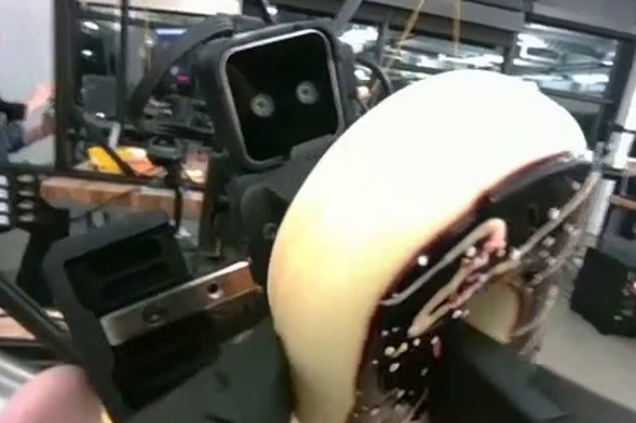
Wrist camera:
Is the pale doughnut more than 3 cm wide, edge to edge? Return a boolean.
true
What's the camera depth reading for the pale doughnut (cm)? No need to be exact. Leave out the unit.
7
